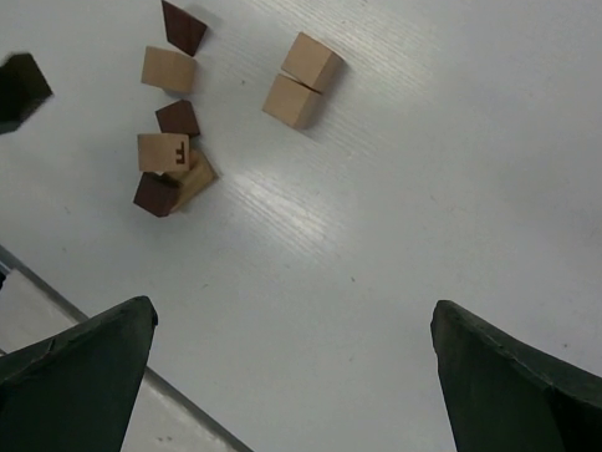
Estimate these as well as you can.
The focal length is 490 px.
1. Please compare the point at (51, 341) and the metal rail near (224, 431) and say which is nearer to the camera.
point at (51, 341)
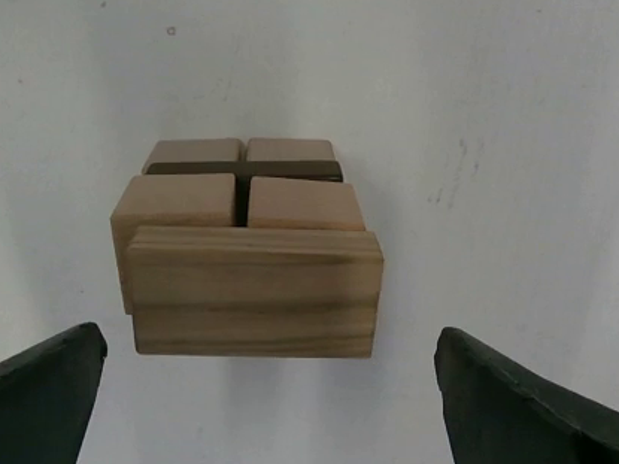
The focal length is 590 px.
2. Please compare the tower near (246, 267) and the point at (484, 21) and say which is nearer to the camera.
tower near (246, 267)
